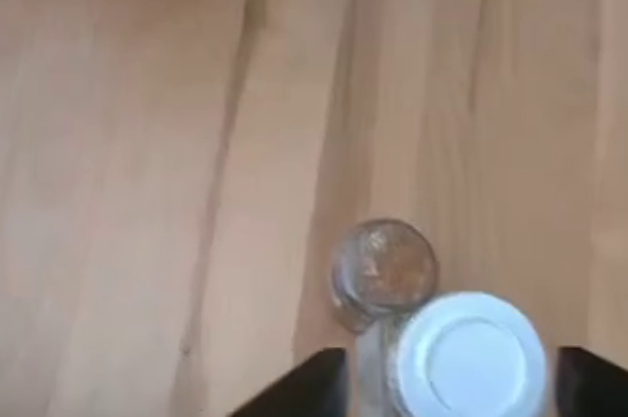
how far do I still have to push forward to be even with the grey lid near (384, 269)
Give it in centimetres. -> 11.8 cm
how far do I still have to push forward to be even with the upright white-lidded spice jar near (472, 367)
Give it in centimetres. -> 5.9 cm
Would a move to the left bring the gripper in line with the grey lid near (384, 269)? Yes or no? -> yes
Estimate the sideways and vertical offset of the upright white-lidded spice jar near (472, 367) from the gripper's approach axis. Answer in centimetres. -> right 1.4 cm and down 2.9 cm
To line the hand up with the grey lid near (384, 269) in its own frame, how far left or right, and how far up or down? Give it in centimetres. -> left 1.2 cm and down 2.0 cm
